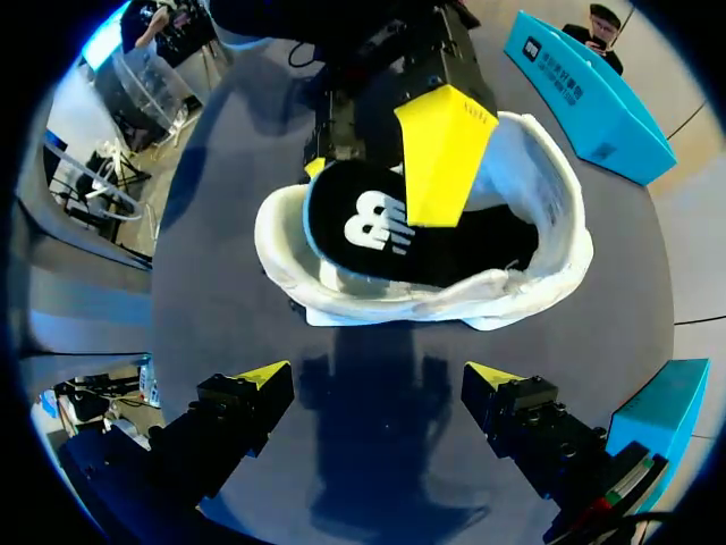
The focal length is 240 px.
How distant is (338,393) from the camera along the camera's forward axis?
0.197 m

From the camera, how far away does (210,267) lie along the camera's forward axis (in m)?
0.217

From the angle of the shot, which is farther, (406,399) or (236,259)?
(236,259)

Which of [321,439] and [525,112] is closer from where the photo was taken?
[321,439]

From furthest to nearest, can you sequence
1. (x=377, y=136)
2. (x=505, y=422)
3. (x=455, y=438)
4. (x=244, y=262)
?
(x=377, y=136) > (x=244, y=262) > (x=455, y=438) > (x=505, y=422)

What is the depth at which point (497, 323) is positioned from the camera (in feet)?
0.618

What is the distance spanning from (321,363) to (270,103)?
0.362 meters

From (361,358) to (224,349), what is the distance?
14.4 cm

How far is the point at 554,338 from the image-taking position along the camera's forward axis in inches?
7.98

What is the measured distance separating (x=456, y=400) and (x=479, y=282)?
0.148 m

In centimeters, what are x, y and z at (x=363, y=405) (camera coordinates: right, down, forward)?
(-1.3, 11.4, 19.4)

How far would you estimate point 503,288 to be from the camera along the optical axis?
0.333ft

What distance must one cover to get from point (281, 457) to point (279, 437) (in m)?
0.026

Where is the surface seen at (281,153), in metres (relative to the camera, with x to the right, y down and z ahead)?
(-0.115, -0.150, 0.240)

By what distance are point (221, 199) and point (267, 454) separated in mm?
295

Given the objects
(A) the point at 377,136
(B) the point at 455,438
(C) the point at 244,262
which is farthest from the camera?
(A) the point at 377,136

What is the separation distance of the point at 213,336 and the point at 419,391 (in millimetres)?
215

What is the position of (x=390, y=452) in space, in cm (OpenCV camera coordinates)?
(1.2, 16.6, 18.5)

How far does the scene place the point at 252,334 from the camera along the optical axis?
205 mm

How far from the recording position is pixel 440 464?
0.182m

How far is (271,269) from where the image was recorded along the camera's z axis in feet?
0.350

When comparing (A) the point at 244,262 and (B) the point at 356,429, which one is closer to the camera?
(B) the point at 356,429

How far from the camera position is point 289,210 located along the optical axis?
109mm
